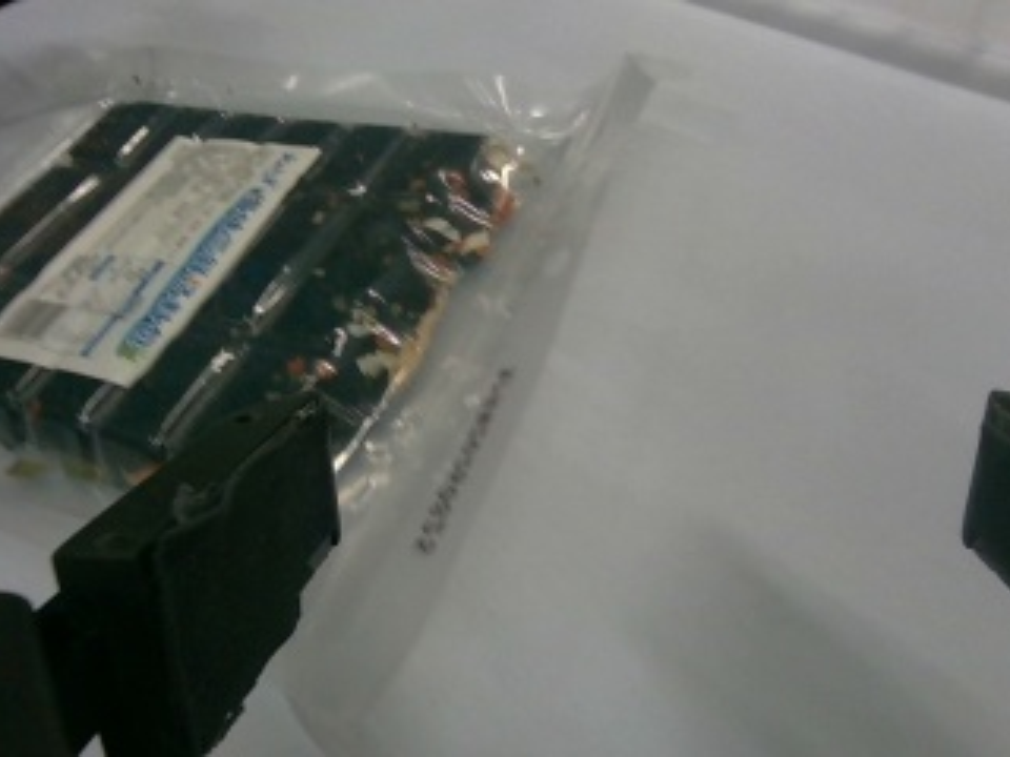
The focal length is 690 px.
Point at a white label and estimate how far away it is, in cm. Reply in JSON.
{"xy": [115, 298], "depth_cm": 19.0}
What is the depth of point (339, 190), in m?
0.206
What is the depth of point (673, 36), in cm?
26.2
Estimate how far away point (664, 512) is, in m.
0.153
